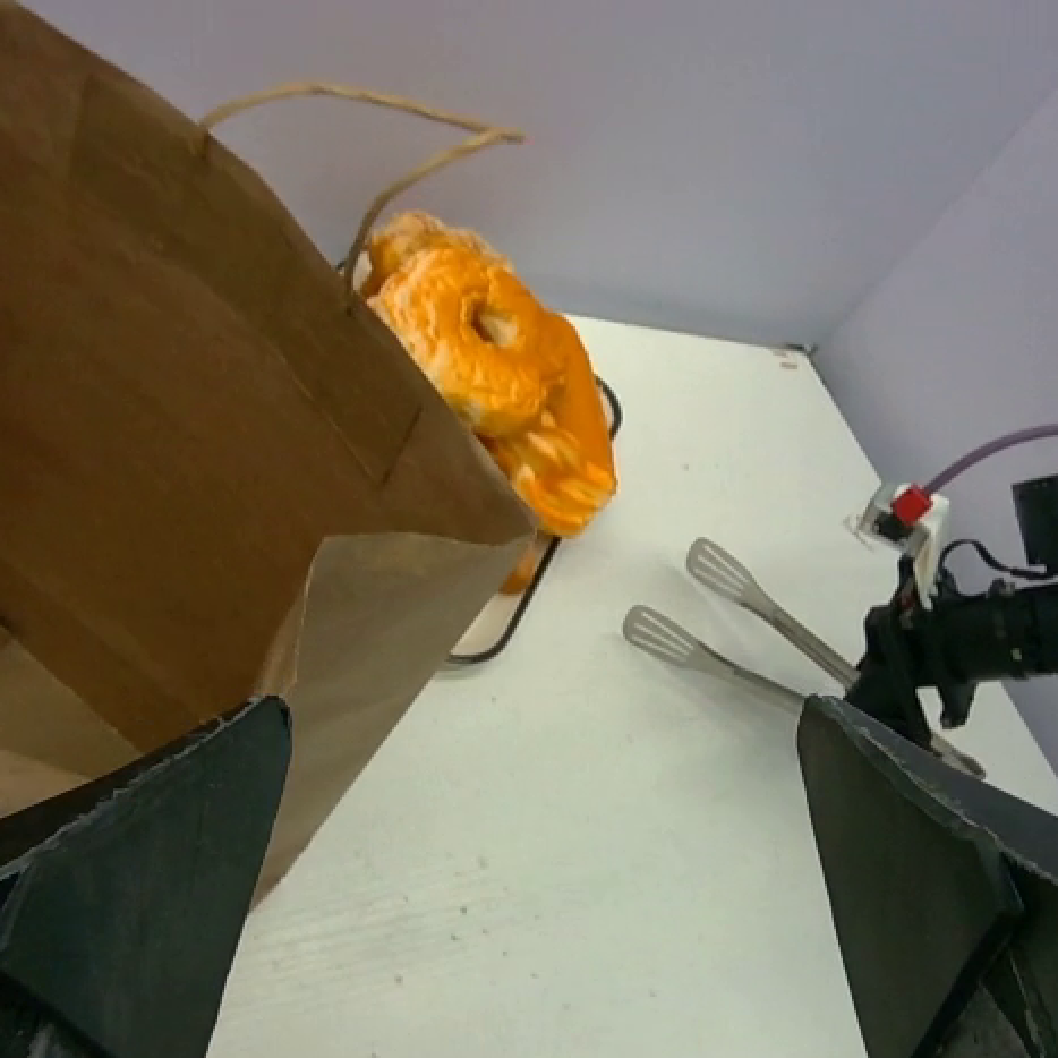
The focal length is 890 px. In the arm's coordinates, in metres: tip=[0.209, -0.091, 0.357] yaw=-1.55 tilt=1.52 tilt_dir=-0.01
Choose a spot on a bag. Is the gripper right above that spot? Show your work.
Bag: pixel (173, 488)
Where the gripper would land: (214, 1037)
Error right in the picture ≈ -0.084 m
Error up in the picture ≈ 0.168 m
Picture right, in the arm's axes = (cos(yaw), sin(yaw)) = (cos(-1.55), sin(-1.55)) = (0.021, -1.000)
Picture up, in the arm's axes = (-sin(yaw), cos(yaw)) = (1.000, 0.021)
Move = error right × picture right + error up × picture up = -0.084 × (0.021, -1.000) + 0.168 × (1.000, 0.021) = (0.166, 0.088) m
Goal = tip + move = (0.209, -0.091) + (0.166, 0.088) = (0.375, -0.003) m
Length of the move = √(0.166² + 0.088²) = 0.188 m
Lined up (within 0.02 m)? 0.188 ≥ 0.02, so no
